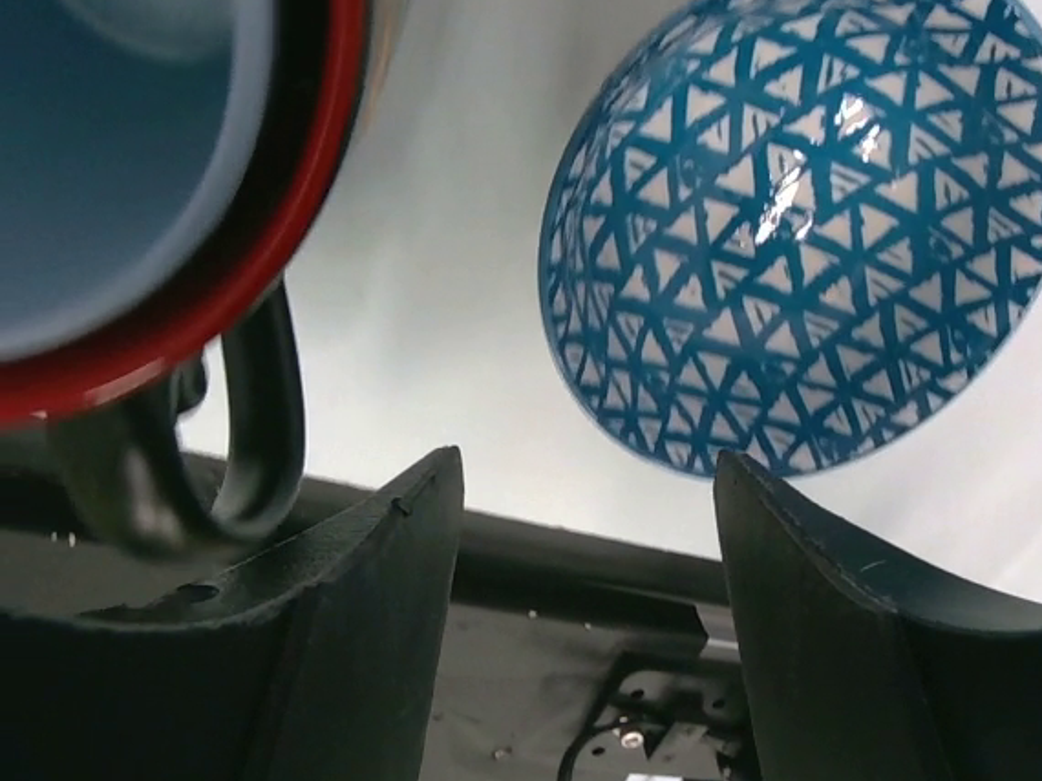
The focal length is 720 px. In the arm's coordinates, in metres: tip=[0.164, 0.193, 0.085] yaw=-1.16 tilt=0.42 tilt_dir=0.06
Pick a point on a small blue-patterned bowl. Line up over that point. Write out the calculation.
Small blue-patterned bowl: at (807, 213)
Going straight down, the gripper lands at: (577, 424)
Offset right in the picture ≈ 0.069 m
Offset up in the picture ≈ 0.035 m
Picture right, in the arm's axes = (cos(yaw), sin(yaw)) = (cos(-1.16), sin(-1.16)) = (0.399, -0.917)
Picture up, in the arm's axes = (-sin(yaw), cos(yaw)) = (0.917, 0.399)
Move = offset right · picture right + offset up · picture up = 0.069 · (0.399, -0.917) + 0.035 · (0.917, 0.399) = (0.060, -0.049) m
Target = tip + move = (0.164, 0.193) + (0.060, -0.049) = (0.224, 0.144) m
Distance to move = √(0.060² + (-0.049)²) = 0.077 m
Lined up before moving (within 0.02 m)? 0.077 ≥ 0.02, so no
